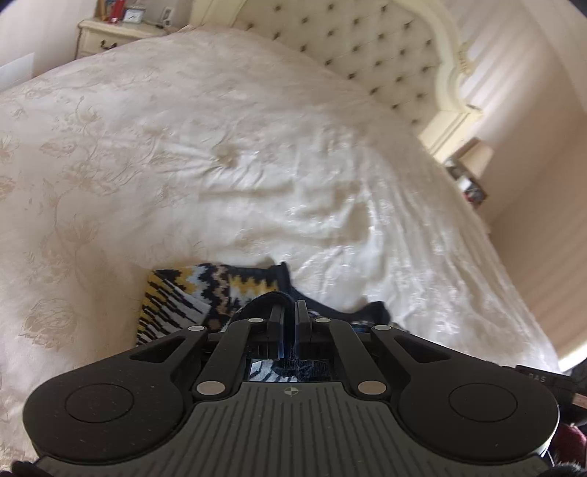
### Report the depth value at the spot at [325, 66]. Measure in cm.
126.7 centimeters

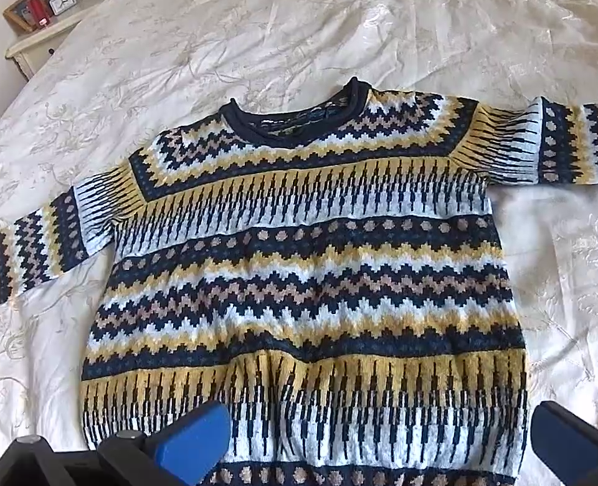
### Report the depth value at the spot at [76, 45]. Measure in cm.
97.3 centimeters

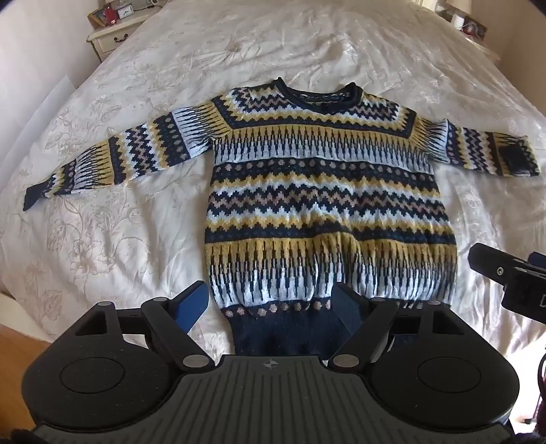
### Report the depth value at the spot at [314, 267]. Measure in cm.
31.6 centimeters

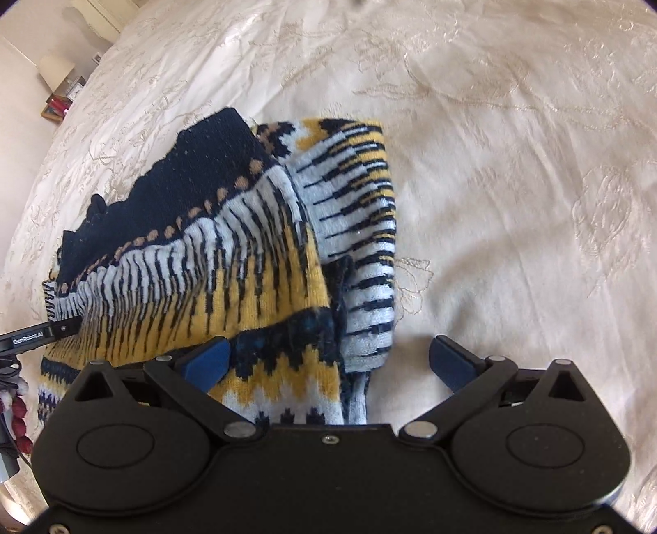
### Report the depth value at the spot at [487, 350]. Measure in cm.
11.7 centimeters

